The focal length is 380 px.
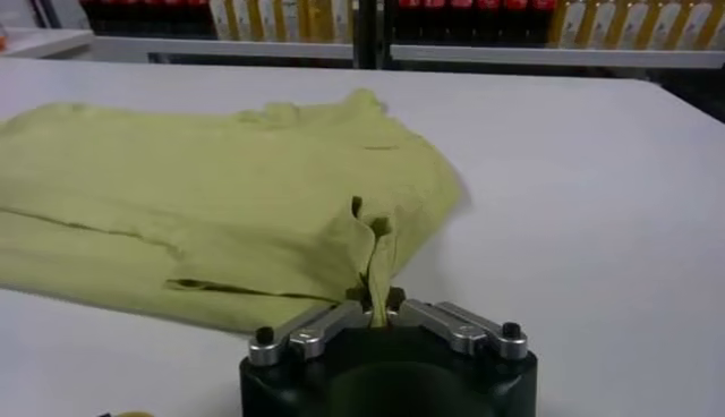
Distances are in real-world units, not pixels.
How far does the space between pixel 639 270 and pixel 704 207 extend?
0.403 ft

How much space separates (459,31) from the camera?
41.21 inches

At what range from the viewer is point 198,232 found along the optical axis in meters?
0.284

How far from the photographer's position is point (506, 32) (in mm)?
1029

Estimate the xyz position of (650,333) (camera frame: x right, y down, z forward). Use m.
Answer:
(0.167, 0.071, 0.219)

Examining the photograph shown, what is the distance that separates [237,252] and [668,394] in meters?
0.265

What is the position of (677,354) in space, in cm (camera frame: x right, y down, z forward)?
(17.5, 7.9, 20.9)

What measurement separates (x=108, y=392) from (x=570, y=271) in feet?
0.945

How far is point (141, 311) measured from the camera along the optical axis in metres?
0.241

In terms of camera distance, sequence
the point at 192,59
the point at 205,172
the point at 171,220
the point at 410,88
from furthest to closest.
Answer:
the point at 192,59, the point at 410,88, the point at 205,172, the point at 171,220

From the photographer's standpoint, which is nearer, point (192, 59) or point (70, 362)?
point (70, 362)

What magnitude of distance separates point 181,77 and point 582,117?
1.964ft

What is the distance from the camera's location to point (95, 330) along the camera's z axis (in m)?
0.221

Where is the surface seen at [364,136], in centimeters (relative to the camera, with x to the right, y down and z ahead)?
(-0.3, -8.6, 42.1)

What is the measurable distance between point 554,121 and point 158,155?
46.1 centimetres

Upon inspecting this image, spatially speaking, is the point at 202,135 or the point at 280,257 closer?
the point at 280,257

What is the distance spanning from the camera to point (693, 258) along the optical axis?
0.270m

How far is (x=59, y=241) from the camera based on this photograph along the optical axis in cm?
27.8

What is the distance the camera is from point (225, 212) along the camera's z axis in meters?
0.308

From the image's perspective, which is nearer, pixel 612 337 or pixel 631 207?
pixel 612 337

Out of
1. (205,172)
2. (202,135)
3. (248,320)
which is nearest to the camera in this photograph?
(248,320)

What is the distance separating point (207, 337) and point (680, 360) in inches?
10.75

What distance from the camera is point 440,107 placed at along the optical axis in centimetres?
50.3
